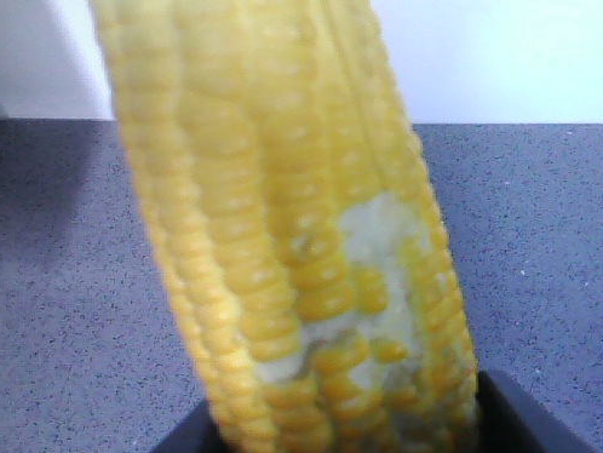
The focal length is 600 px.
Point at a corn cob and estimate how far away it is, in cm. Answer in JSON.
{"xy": [297, 235], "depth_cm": 8.4}
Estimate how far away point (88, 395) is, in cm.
46.0
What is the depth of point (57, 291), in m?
0.507
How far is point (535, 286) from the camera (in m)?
0.474
